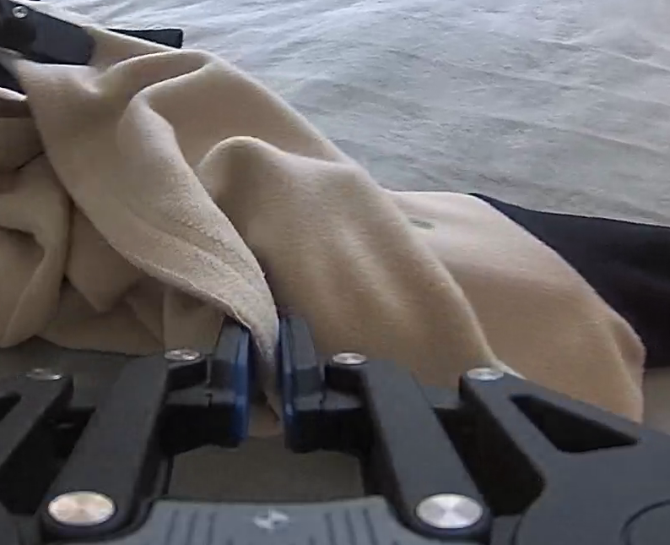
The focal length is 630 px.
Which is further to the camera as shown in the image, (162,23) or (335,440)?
(162,23)

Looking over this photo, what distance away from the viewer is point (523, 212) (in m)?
0.260

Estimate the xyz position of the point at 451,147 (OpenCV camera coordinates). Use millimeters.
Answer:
(65, -68, 340)

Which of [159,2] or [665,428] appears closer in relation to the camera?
[665,428]

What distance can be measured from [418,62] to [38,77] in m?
0.286

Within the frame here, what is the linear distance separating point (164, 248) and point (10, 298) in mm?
86

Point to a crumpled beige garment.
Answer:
(178,207)

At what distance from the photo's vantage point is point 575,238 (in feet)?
0.803

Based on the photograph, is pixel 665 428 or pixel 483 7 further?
pixel 483 7

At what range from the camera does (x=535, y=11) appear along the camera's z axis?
0.479 meters

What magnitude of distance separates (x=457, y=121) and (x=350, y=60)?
0.318 feet

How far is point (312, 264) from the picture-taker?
170 mm

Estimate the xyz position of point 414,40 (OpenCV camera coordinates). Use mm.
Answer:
(61, -167, 435)

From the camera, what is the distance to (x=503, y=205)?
0.265 metres

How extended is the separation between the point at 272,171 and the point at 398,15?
34.2 cm

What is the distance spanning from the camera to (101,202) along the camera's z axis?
16.8cm

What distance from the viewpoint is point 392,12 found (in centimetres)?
47.2

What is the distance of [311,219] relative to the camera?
0.575 feet
